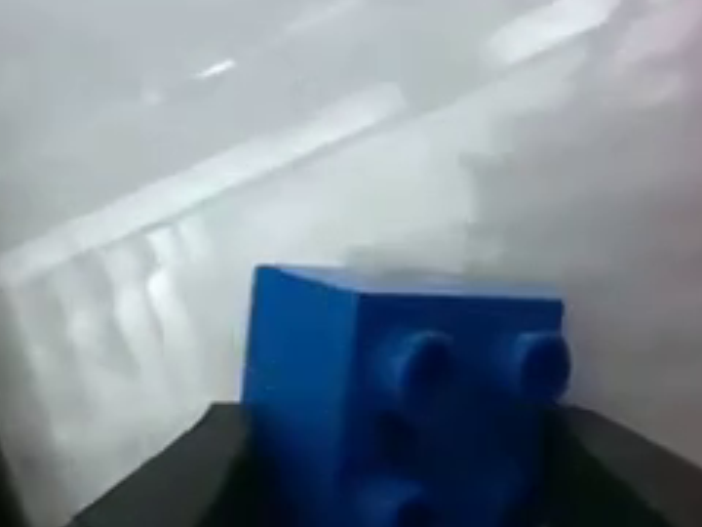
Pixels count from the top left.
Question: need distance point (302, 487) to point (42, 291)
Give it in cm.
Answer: 5.6

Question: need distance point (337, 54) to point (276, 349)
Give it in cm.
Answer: 4.0

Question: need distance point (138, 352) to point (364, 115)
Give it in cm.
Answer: 4.4

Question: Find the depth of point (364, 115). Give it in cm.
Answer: 11.8

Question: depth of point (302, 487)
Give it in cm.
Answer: 9.6

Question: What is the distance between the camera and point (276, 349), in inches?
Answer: 4.0

